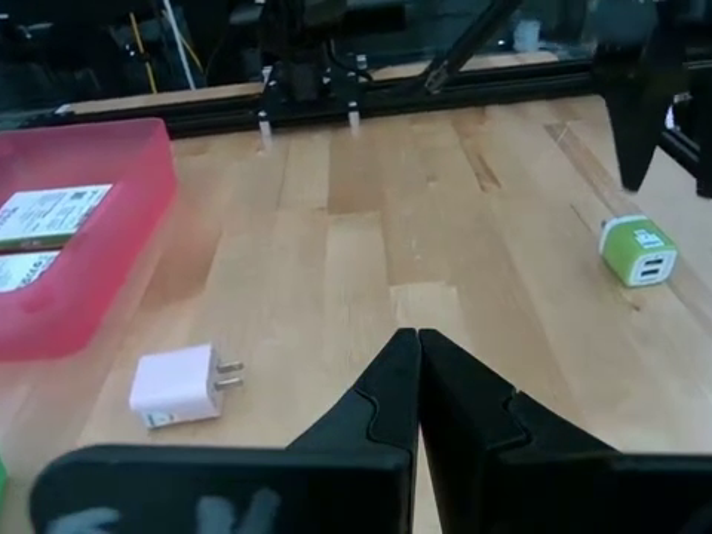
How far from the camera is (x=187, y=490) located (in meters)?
0.036

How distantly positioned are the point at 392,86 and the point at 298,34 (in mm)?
141

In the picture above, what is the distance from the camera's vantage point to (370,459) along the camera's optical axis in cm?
3.5

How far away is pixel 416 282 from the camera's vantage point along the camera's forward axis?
349mm

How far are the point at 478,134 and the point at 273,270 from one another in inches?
11.45

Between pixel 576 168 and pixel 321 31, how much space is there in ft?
0.978

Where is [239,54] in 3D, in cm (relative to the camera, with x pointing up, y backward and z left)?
(37.3, -84.5, 20.4)

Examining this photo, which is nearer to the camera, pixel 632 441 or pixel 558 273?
pixel 632 441

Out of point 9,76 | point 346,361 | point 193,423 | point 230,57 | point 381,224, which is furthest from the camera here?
point 9,76

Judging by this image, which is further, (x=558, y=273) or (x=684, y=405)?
(x=558, y=273)

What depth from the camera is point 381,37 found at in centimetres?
87.4

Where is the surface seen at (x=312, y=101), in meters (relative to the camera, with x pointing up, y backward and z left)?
(0.197, -0.575, 0.052)

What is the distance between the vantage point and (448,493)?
0.079m

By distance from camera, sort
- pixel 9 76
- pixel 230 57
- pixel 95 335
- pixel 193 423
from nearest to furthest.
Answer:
pixel 193 423
pixel 95 335
pixel 230 57
pixel 9 76

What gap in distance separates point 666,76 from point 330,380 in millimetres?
245

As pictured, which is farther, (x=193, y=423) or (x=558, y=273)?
(x=558, y=273)

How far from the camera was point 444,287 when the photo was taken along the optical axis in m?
0.342

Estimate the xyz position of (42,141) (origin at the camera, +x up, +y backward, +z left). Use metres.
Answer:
(0.127, -0.485, 0.317)

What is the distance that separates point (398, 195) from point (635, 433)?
273 mm

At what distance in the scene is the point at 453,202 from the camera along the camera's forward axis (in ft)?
1.398

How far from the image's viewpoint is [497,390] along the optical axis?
2.93 inches

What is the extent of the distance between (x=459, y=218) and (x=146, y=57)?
237.4 cm

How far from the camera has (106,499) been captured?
0.036 m
